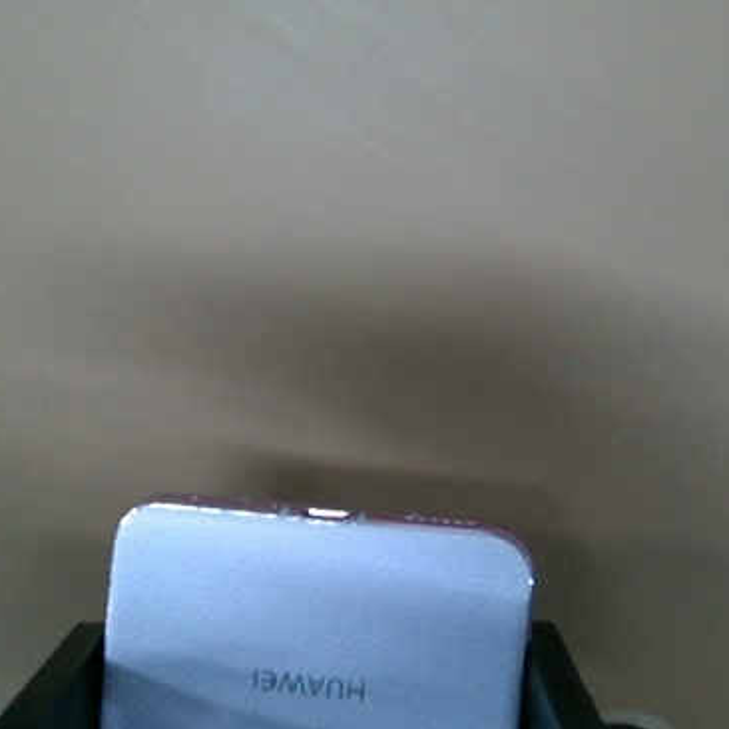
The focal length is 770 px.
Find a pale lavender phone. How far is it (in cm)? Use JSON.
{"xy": [313, 666], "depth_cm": 12.9}
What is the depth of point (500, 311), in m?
0.193
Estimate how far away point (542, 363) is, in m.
0.195
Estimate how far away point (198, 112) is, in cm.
18.8
